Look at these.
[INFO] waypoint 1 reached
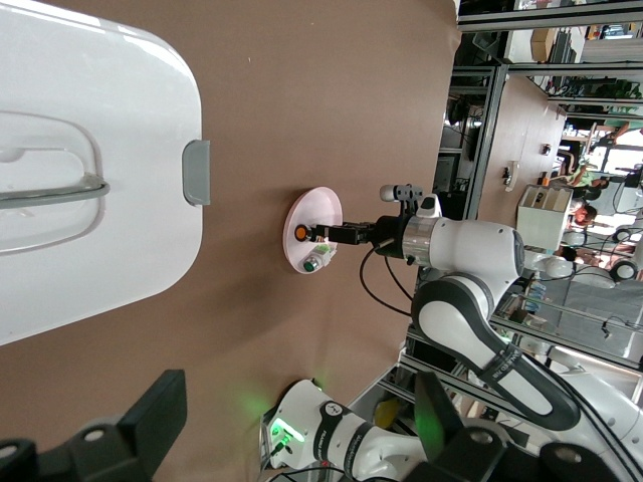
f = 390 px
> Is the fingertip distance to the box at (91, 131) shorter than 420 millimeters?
yep
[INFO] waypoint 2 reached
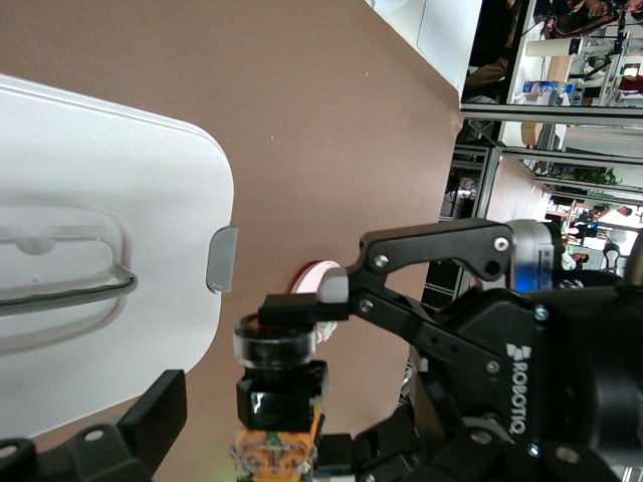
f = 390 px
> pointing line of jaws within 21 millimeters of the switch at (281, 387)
yep
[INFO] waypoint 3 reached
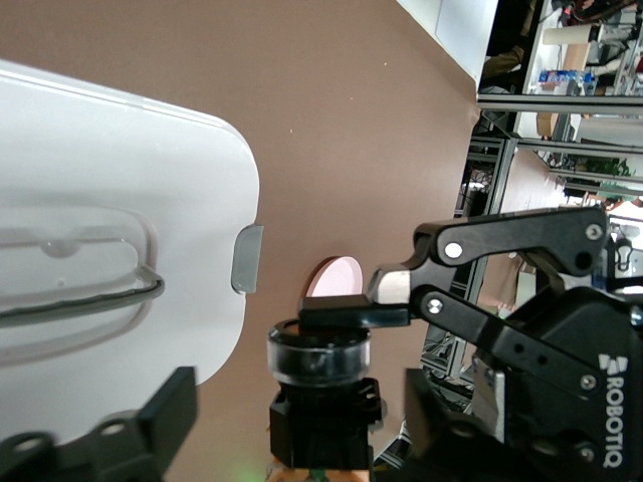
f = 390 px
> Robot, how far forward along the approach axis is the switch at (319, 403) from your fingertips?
roughly 25 millimeters
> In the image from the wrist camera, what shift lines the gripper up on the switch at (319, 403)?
7 millimeters right, 18 millimeters down
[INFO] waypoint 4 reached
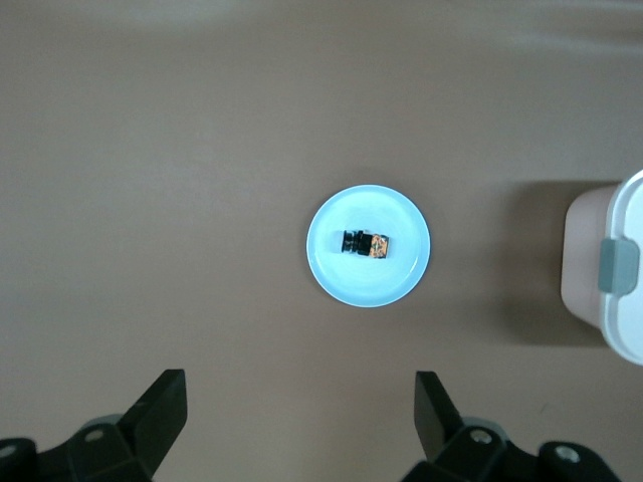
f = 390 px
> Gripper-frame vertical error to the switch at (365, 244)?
27 millimeters up
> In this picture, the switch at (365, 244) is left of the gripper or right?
right
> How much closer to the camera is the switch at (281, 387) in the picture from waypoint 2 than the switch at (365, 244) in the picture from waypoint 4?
409 millimeters
